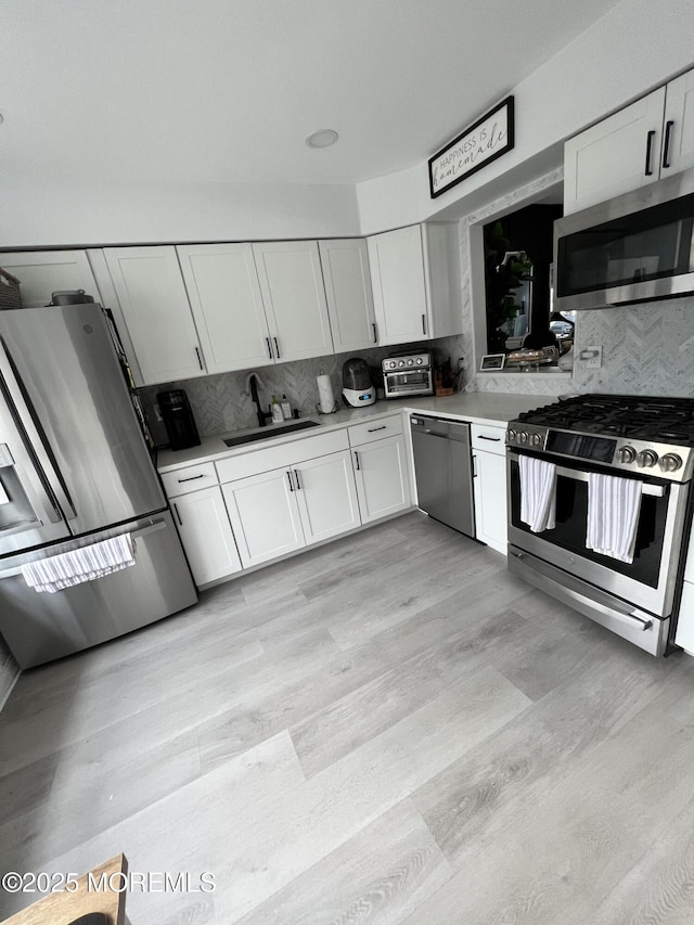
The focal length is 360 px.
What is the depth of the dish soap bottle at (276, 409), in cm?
299.2
